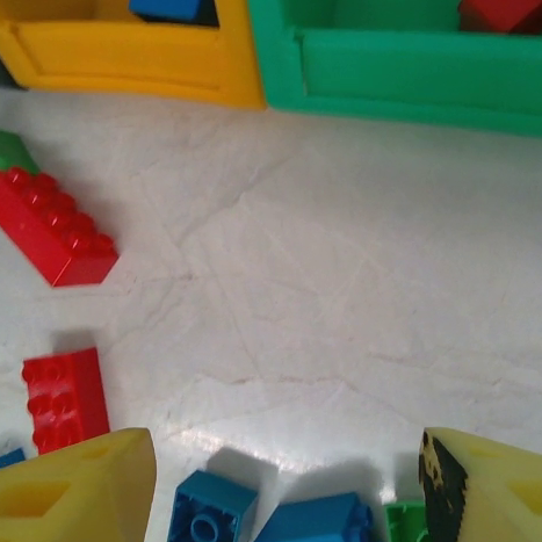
Where does the orange bin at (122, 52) sit, left or right, with respect to the gripper?
Answer: Left.
How far past the fingertips, in the pointing direction, is the orange bin? Roughly is fine.
Answer: Approximately 0.12 m.
